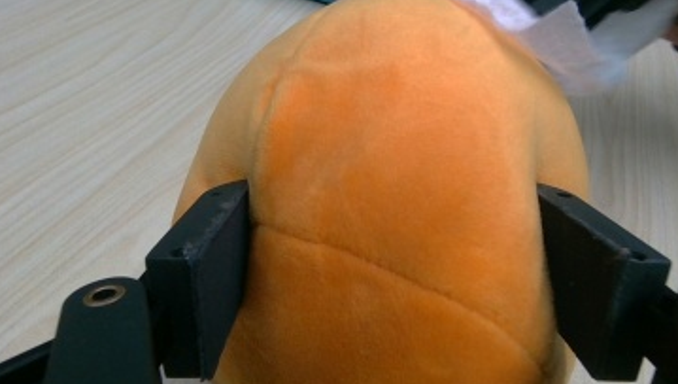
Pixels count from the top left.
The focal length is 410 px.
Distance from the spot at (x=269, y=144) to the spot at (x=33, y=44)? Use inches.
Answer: That's roughly 10.2 in.
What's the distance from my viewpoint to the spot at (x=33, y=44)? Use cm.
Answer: Estimated at 25.6 cm.
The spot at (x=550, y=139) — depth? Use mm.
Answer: I'd say 94 mm.
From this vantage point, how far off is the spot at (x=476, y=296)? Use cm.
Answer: 7.1 cm from the camera.
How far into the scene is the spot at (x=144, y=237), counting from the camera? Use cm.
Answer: Roughly 17.0 cm.
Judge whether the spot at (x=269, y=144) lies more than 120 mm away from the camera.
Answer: No.
